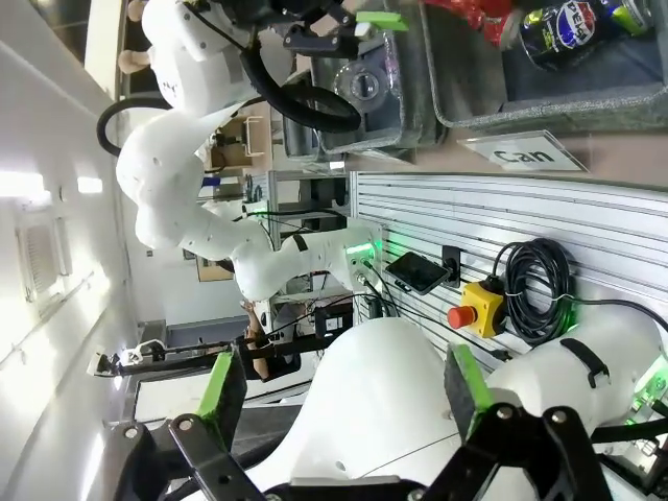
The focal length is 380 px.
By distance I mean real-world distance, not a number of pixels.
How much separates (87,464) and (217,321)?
145.39 inches

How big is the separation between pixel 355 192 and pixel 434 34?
2.599ft

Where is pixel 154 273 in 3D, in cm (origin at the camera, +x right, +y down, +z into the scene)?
(-280.5, 24.5, 541.9)

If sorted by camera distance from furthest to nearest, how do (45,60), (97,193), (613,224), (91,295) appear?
1. (97,193)
2. (91,295)
3. (45,60)
4. (613,224)

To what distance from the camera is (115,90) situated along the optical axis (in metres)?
4.486

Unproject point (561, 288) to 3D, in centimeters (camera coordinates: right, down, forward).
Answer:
(32.1, 4.3, 46.7)

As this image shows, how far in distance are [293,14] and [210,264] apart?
122.45 inches

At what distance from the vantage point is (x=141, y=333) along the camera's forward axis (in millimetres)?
5279

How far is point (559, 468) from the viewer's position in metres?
0.078

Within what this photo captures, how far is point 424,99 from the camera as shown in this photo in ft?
1.504

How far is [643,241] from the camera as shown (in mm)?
357

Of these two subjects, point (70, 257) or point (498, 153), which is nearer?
point (498, 153)

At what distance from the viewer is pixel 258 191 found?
8.676ft

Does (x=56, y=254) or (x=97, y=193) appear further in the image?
(x=97, y=193)

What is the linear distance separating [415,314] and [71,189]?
367.4 cm

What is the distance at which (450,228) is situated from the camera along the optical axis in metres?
0.746

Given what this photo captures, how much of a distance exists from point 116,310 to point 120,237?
1254 mm

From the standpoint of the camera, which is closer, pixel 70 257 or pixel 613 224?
pixel 613 224

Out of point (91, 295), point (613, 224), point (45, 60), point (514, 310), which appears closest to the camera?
point (613, 224)

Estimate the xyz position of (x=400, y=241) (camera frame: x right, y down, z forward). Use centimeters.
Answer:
(16.6, -4.2, 94.3)

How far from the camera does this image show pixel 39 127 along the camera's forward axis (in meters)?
2.295

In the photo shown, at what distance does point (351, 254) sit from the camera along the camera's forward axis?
40.70 inches

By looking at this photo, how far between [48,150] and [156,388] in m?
2.672
